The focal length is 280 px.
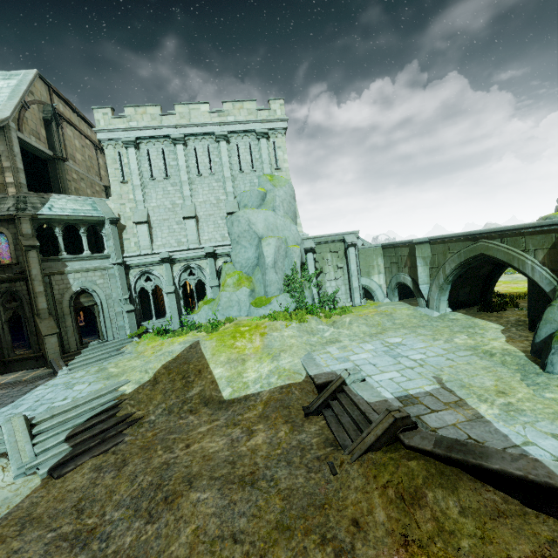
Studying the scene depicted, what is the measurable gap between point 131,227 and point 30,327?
28.4 feet

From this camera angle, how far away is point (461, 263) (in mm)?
15336

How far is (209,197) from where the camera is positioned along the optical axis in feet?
70.1

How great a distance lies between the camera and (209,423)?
10.7 metres

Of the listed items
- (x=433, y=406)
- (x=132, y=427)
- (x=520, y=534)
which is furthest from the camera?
(x=132, y=427)

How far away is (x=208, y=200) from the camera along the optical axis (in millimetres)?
21375

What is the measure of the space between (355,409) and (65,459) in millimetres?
9665

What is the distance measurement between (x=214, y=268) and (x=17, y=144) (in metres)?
14.2

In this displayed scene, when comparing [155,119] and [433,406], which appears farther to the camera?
[155,119]

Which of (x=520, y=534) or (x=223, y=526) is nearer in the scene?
(x=520, y=534)

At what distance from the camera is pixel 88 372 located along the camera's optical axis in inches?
608

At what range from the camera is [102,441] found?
10070mm

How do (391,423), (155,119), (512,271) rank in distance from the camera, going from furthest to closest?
(512,271) > (155,119) > (391,423)

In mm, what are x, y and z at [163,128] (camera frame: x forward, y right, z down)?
(20531, -8501, -11068)

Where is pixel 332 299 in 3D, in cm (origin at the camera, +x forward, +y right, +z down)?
(2273, 437, 167)

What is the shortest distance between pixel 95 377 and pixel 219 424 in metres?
8.34

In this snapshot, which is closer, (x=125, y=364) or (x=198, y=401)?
(x=198, y=401)

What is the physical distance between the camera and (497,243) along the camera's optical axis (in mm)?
13055

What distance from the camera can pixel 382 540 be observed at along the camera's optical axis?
5.53m

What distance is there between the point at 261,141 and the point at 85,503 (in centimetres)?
2224

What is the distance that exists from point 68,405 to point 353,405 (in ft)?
37.1

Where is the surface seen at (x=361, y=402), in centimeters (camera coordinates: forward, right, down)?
(896, 265, 396)

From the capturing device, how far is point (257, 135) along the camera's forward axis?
21.4m
